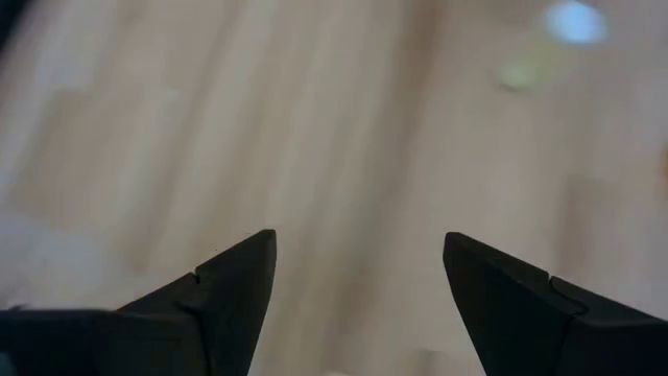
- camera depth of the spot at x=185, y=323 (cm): 5.5
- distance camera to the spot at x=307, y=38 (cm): 23.3
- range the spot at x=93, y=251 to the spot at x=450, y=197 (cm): 22.0
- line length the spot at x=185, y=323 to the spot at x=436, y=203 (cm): 18.8
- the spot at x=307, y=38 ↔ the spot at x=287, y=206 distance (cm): 11.8
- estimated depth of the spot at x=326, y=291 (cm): 20.3
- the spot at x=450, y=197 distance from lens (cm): 22.1
